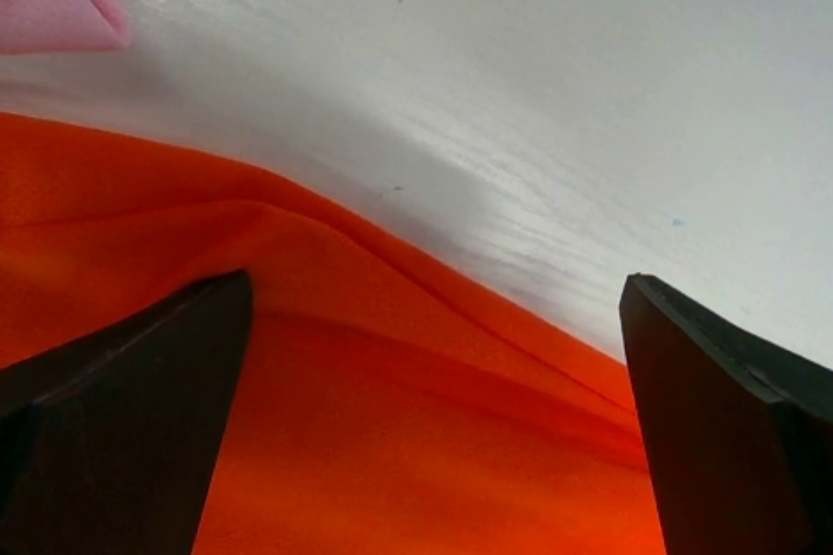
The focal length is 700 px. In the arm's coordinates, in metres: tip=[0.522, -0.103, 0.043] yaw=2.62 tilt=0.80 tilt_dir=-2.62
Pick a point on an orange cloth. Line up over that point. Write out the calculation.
Orange cloth: at (431, 459)
Spot straight below the gripper: (411, 274)
Offset right in the picture ≈ 0.006 m
Offset up in the picture ≈ -0.051 m
Picture right, in the arm's axes = (cos(yaw), sin(yaw)) = (cos(2.62), sin(2.62)) = (-0.867, 0.498)
Picture up, in the arm's axes = (-sin(yaw), cos(yaw)) = (-0.498, -0.867)
Move = offset right * picture right + offset up * picture up = 0.006 * (-0.867, 0.498) + (-0.051) * (-0.498, -0.867) = (0.020, 0.047) m
Goal = tip + move = (0.522, -0.103) + (0.020, 0.047) = (0.542, -0.056) m
Distance to move = sqrt(0.020^2 + 0.047^2) = 0.051 m
Already lined up (within 0.02 m)? 0.051 >= 0.02, so no
